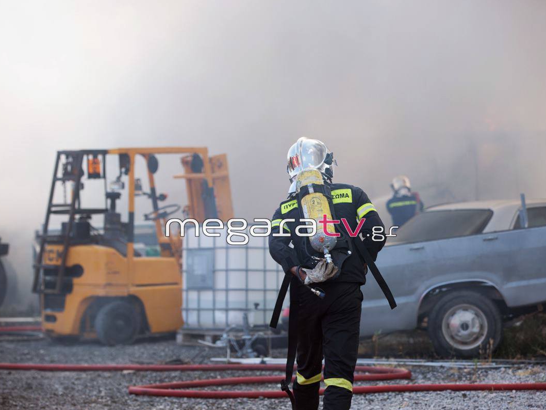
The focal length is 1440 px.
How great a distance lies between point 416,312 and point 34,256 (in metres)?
16.3

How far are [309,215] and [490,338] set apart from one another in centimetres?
633

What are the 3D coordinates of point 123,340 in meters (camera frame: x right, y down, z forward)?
(-2.02, 1.83, 19.56)

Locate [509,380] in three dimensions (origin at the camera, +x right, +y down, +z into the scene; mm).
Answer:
(1804, 1341, 11000)

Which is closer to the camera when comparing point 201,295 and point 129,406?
point 129,406

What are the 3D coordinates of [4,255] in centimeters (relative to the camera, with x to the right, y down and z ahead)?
(-439, 82, 2366)

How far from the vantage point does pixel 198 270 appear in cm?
1837

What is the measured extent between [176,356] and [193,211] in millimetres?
4631

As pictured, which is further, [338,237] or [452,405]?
[452,405]

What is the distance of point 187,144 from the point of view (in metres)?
33.4

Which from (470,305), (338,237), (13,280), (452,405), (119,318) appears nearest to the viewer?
(338,237)

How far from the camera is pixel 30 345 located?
19919 millimetres

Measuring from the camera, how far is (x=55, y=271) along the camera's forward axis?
65.4 ft

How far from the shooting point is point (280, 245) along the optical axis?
7.61 metres

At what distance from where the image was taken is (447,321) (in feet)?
44.3

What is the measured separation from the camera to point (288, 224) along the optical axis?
7.64 metres

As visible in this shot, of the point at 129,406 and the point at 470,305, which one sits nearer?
the point at 129,406

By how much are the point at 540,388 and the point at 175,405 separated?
2.70 meters

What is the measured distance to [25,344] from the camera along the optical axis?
65.6 ft

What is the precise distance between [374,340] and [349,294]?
298 inches

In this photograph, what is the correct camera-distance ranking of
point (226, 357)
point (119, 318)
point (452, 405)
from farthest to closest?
point (119, 318)
point (226, 357)
point (452, 405)

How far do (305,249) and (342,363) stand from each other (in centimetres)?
72

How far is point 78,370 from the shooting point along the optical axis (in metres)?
14.9
